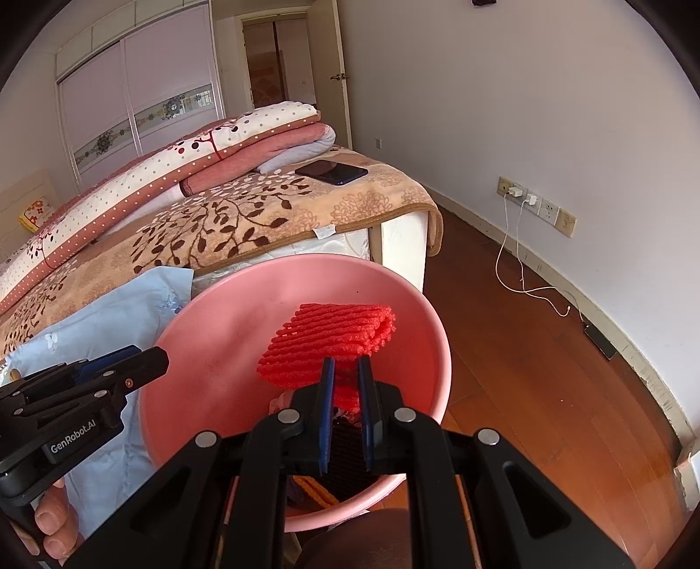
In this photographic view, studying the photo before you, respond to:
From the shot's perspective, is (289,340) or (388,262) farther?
(388,262)

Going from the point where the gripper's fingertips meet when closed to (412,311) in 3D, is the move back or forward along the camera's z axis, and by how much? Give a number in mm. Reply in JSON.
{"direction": "forward", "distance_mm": 62}

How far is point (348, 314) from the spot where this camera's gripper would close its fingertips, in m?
0.035

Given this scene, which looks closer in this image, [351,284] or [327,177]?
[351,284]

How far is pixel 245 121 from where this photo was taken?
468 mm

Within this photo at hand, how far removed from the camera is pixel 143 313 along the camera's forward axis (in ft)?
0.851

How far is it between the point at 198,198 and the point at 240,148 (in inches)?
5.72

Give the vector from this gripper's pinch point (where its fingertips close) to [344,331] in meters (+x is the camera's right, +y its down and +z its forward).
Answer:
(-0.002, -0.019, 0.008)

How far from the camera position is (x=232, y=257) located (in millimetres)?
381

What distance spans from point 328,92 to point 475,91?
198.3cm

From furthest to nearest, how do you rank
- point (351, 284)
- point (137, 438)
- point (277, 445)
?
point (351, 284)
point (137, 438)
point (277, 445)

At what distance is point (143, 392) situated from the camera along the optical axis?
5.70 inches

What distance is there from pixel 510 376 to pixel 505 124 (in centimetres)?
100.1

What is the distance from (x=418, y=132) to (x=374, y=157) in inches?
28.44

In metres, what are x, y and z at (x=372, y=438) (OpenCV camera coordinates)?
(0.007, 0.042, 0.072)

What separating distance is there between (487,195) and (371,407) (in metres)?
1.346

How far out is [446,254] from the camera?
1117 mm

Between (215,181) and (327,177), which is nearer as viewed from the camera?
(327,177)

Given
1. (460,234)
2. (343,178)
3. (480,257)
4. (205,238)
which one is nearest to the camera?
(205,238)

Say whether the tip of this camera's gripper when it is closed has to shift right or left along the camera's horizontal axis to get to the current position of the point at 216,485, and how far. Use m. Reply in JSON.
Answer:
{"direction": "left", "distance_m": 0.036}

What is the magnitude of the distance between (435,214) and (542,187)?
2.563 feet

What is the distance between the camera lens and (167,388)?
0.571 feet

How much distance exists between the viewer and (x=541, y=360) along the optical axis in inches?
26.36

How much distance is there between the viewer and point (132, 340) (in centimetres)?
23.2

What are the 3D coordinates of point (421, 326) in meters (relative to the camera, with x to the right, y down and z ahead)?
(0.050, 0.020, 0.179)

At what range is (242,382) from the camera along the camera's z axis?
0.889ft

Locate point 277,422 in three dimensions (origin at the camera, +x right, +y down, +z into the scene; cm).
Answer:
(-2.1, 3.8, 7.4)
